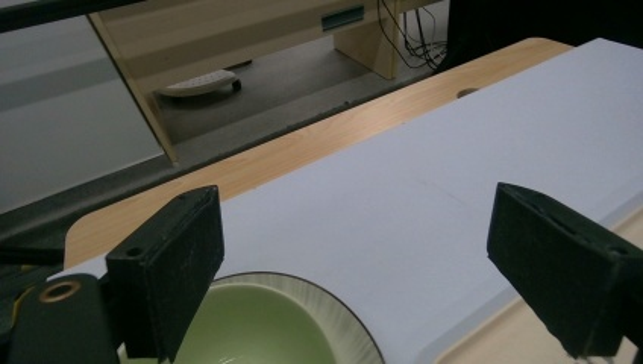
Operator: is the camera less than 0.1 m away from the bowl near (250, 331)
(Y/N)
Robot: N
